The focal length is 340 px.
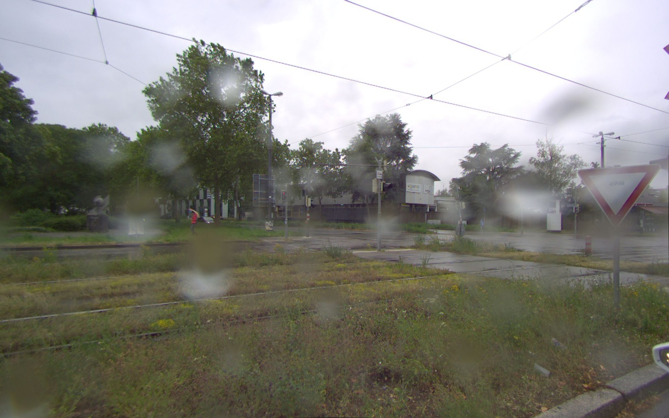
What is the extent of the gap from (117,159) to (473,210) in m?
53.9

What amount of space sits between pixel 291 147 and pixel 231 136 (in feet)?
89.3

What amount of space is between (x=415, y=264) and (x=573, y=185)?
5.02m

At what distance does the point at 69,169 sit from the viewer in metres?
42.6

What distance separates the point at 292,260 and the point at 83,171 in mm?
45856

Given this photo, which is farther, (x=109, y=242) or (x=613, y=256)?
(x=109, y=242)

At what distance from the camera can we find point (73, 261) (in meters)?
8.29

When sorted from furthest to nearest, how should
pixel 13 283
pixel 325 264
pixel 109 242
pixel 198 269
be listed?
pixel 109 242, pixel 325 264, pixel 198 269, pixel 13 283

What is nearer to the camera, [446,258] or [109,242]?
[446,258]

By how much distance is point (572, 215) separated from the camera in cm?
465

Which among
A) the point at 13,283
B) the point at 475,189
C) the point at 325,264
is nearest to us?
the point at 13,283

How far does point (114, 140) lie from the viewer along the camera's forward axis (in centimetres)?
6602

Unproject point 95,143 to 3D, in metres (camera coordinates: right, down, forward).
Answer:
(-44.26, -12.04, 62.85)

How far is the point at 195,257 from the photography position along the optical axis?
9484 mm

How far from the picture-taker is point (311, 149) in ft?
189

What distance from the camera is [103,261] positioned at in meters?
8.58

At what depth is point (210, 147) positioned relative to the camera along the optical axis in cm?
3440

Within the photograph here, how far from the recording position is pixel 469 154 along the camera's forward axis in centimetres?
7514

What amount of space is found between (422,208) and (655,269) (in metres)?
47.7

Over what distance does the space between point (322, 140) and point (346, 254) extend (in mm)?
47444

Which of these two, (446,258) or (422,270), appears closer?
(422,270)

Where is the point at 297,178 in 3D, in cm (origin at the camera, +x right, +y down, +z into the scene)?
(-696, -561, 6023)

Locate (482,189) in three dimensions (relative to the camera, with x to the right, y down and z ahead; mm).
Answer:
(21063, -3100, 49738)
